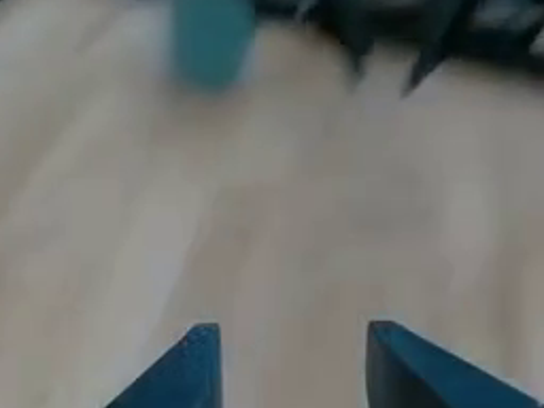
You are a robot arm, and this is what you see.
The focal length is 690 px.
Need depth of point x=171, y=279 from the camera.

492 millimeters

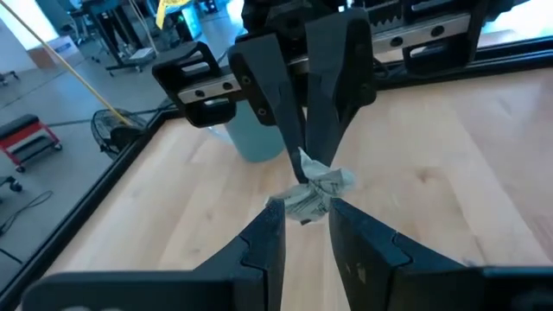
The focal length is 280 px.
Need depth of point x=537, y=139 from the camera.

329 millimeters

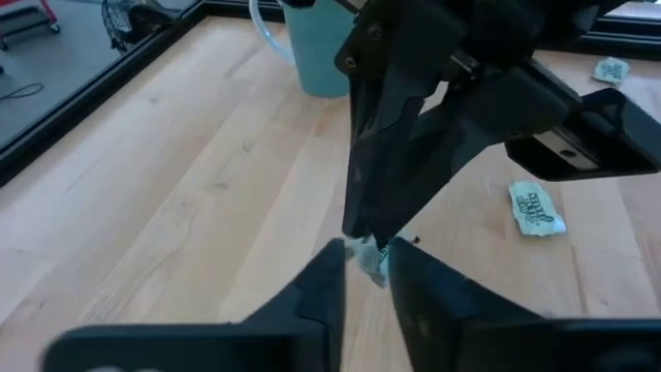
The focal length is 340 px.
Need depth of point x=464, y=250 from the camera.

250 millimeters

